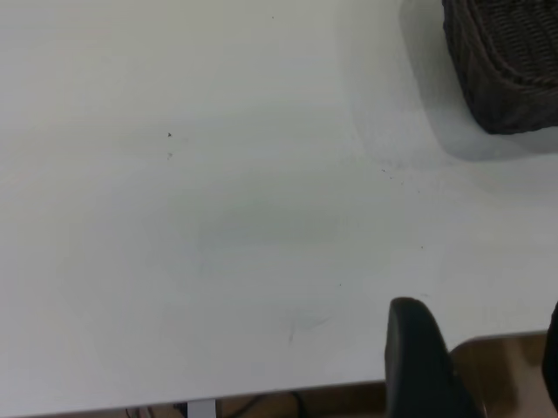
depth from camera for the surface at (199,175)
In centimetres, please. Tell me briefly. Roughly 47.1 cm from the viewpoint.
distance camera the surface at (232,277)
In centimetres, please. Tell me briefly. Close to 43.2 cm.
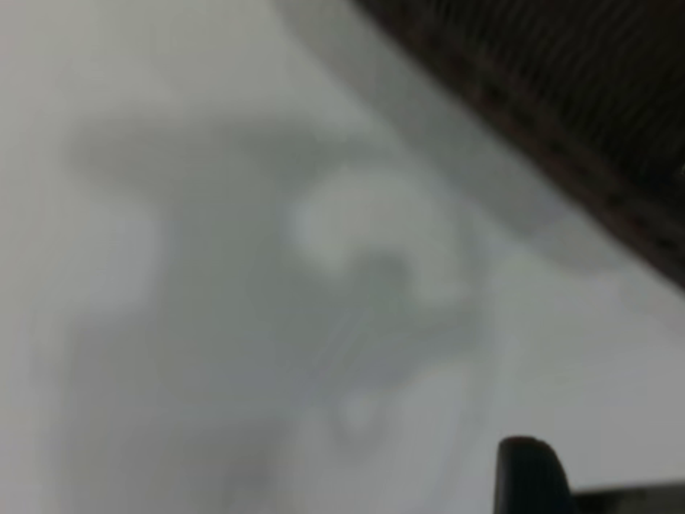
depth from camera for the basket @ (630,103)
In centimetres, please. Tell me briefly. Roughly 35.9 cm from the viewpoint.
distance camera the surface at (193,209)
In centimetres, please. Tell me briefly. Close to 35.3 cm.
